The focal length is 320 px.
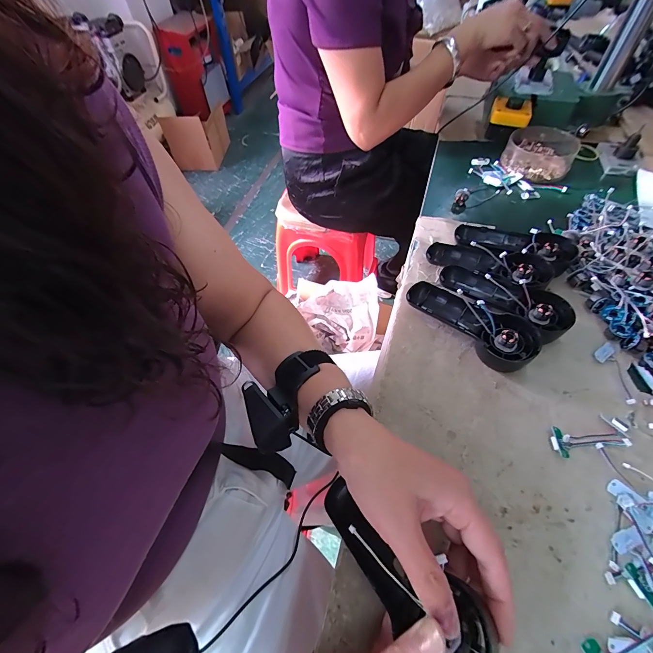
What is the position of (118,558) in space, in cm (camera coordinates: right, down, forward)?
(-10.6, 11.9, 16.4)

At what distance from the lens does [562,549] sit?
0.268 meters

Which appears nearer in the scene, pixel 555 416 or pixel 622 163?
pixel 555 416

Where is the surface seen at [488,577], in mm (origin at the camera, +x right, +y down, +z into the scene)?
(105, 164, 209)

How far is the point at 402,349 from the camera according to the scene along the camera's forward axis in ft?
1.246

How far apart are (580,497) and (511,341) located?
0.499 ft

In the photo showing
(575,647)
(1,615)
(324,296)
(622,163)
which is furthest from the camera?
(324,296)

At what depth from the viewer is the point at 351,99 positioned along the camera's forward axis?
609mm

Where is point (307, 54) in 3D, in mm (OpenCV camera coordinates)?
(-36, -530, 625)

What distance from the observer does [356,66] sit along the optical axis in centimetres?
56.2

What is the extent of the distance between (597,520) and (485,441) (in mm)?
102

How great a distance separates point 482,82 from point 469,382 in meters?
0.714

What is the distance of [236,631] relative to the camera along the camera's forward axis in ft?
1.118

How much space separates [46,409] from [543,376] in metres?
0.420

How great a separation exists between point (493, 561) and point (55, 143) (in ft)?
1.051

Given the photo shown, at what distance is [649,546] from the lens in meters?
0.264

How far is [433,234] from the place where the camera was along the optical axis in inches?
19.40

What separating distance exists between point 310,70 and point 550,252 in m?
0.582

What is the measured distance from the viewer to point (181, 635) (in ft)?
0.714

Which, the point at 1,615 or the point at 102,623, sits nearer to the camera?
the point at 1,615

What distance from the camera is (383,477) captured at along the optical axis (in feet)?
0.696

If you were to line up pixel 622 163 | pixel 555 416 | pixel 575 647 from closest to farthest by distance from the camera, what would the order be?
pixel 575 647, pixel 555 416, pixel 622 163

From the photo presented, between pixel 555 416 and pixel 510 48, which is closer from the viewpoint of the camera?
pixel 555 416
